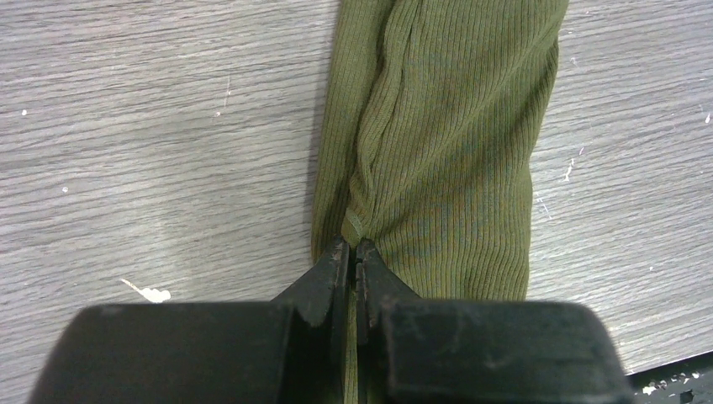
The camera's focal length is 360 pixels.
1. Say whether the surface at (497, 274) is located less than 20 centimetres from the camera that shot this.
Yes
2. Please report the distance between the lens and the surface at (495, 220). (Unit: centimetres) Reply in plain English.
From the lens, the surface at (495, 220) is about 15.9 centimetres away.
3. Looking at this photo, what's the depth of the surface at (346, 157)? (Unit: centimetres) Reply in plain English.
Measured from the camera, the surface at (346, 157) is 15.3 centimetres away.
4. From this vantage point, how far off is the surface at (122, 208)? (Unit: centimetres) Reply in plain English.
Seen from the camera, the surface at (122, 208) lies at a depth of 14.1 centimetres.
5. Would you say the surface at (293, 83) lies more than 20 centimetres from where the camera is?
No
